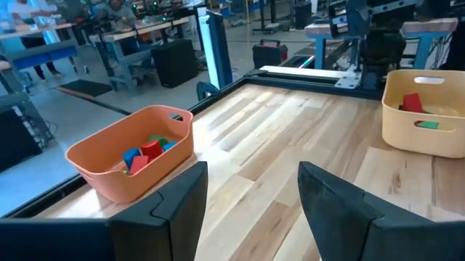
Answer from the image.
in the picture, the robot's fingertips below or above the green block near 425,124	below
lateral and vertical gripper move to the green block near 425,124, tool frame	0.278 meters right, 0.053 meters down
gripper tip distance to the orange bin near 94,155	0.424 meters
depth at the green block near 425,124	0.352 meters
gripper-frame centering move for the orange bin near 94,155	0.271 meters left, 0.133 meters down
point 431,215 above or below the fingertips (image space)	below
